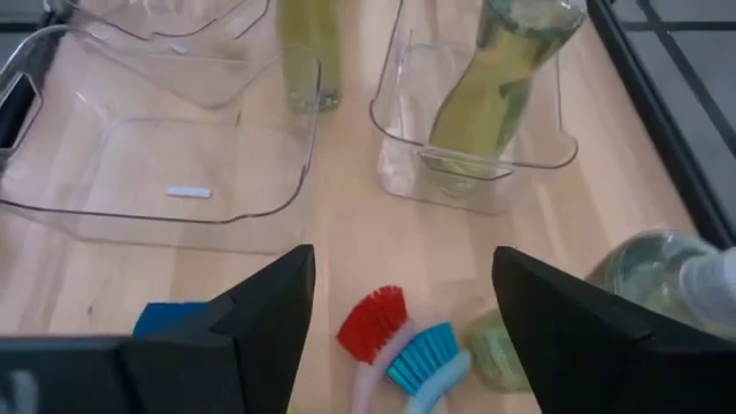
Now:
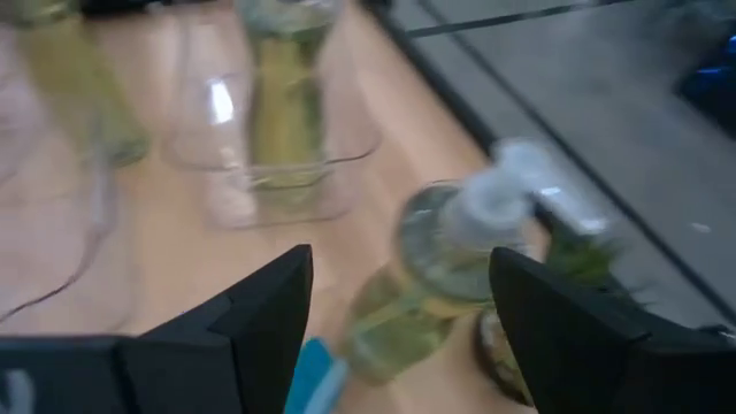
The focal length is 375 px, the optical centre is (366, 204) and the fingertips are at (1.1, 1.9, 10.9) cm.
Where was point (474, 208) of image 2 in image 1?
[731, 281]
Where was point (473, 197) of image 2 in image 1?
[729, 269]
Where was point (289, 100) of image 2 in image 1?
[501, 93]
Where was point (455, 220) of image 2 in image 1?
[698, 283]
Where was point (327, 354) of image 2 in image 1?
[454, 342]
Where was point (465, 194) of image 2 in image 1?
[719, 263]
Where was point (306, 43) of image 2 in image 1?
[543, 41]
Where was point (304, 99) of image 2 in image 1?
[514, 96]
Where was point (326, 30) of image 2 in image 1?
[570, 34]
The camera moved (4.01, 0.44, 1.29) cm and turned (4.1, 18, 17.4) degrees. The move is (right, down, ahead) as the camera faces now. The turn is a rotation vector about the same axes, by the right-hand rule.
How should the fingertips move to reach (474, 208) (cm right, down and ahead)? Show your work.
Same point in image 1: (731, 281)
Lens distortion: small
With the camera's turn undone = (731, 281) rotated by (-4.1, -18, -17.4) degrees = (561, 215)
Shift in x = 561 − 474 = 87 px
Pixels from centre = 561 − 366 = 195 px
Depth = (focal length × move right − pixels from centre × move ahead) / shift = (375 × 4.01 − 195 × 1.29) / 87 = (1503.75 − 251.55) / 87 = 1252.2 / 87 = 14.4 cm
Right of the camera = (x − centre x) × depth / focal length = (474 − 366) × 14.4 / 375 = 4.1 cm
Down from the camera = (y − centre y) × depth / focal length = (208 − 204) × 14.4 / 375 = 0.2 cm
Offset = (right, down, depth) − fingertips = (4.1, 0.2, 14.4) − (1.1, 1.9, 10.9) = (3.0, -1.7, 3.5) cm
Would the fingertips close on that exact spot? no
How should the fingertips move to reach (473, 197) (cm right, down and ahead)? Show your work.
Same point in image 1: (729, 269)
Lens distortion: small
With the camera's turn undone = (729, 269) rotated by (-4.1, -18, -17.4) degrees = (557, 206)
Shift in x = 557 − 473 = 84 px
Pixels from centre = 557 − 366 = 191 px
Depth = (focal length × move right − pixels from centre × move ahead) / shift = (375 × 4.01 − 191 × 1.29) / 84 = (1503.75 − 246.39) / 84 = 1257.36 / 84 = 15.0 cm
Right of the camera = (x − centre x) × depth / focal length = (473 − 366) × 15.0 / 375 = 4.3 cm
Down from the camera = (y − centre y) × depth / focal length = (197 − 204) × 15.0 / 375 = -0.3 cm
Offset = (right, down, depth) − fingertips = (4.3, -0.3, 15.0) − (1.1, 1.9, 10.9) = (3.2, -2.2, 4.1) cm
Would the fingertips close on that exact spot? no
